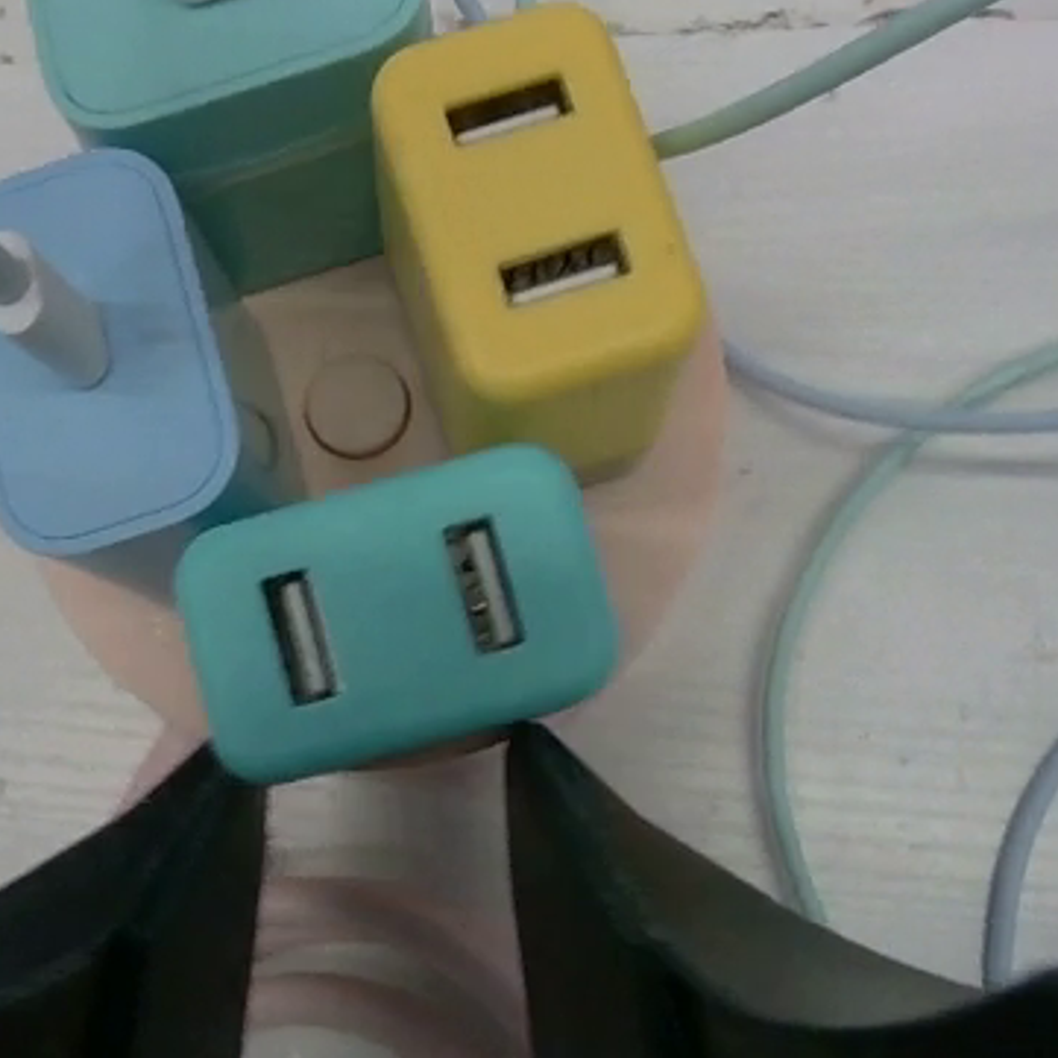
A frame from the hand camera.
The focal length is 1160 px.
The teal adapter at (426, 608) is roughly 1.0 inches across.
Physically, the teal adapter at (426, 608) is about 1.6 inches in length.
The camera sees the teal adapter at (426, 608) at a depth of 4.3 inches.
